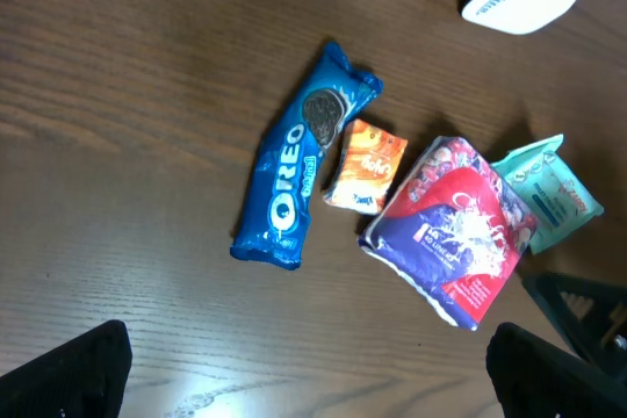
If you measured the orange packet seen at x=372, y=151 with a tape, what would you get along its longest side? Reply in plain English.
The real-world length of the orange packet seen at x=372, y=151 comes to approximately 2.8 inches.

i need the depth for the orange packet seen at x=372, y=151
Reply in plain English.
Seen from the camera, the orange packet seen at x=372, y=151 lies at a depth of 12.4 inches.

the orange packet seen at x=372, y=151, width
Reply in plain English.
From the image, the width of the orange packet seen at x=372, y=151 is estimated at 2.0 inches.

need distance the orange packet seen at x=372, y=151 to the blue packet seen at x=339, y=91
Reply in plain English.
From the orange packet seen at x=372, y=151 to the blue packet seen at x=339, y=91 it is 2.2 inches.

